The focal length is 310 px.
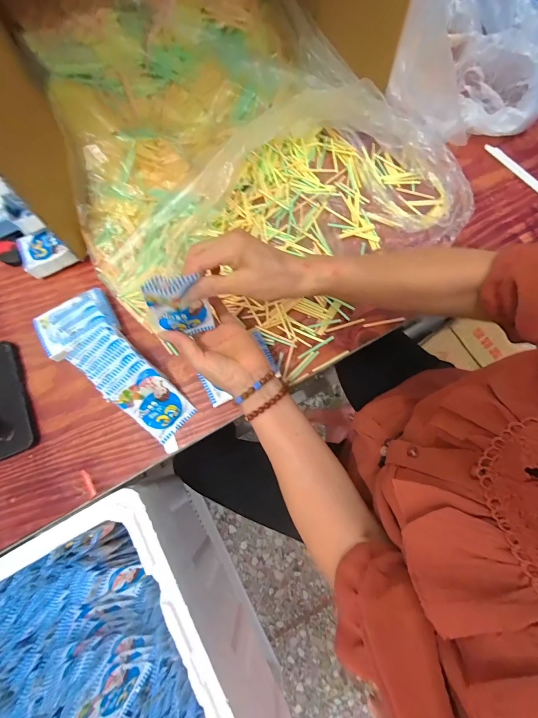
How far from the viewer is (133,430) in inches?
17.34

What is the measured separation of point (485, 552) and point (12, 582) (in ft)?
1.736

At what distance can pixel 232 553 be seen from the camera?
95.7 centimetres

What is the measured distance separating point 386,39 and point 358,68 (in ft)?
0.185

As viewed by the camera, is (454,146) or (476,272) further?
(454,146)

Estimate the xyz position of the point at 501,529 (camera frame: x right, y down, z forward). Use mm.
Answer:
(138, 101, 183)

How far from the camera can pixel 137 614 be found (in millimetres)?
477

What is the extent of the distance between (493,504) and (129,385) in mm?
396

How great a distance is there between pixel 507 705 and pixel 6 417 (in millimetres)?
770

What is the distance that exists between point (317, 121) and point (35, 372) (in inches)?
23.60

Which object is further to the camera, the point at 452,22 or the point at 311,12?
the point at 452,22

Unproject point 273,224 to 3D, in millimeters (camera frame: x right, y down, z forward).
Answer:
(7, -226, 520)

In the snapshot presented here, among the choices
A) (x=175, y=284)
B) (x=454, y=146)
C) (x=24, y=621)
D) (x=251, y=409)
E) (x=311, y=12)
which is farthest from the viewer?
(x=454, y=146)

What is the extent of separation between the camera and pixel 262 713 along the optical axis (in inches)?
15.63

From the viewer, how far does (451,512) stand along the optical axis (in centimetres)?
20.0

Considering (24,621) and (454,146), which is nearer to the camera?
(24,621)

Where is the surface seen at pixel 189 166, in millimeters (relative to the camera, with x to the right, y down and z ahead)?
(-120, -291, 468)

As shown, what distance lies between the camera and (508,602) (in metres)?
0.155

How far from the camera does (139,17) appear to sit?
1.402 ft

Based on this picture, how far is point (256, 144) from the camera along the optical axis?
509 mm

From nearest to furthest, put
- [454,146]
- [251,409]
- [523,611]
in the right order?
[523,611] → [251,409] → [454,146]

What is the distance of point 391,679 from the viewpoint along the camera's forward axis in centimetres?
19.8

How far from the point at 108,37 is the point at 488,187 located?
62.1 centimetres
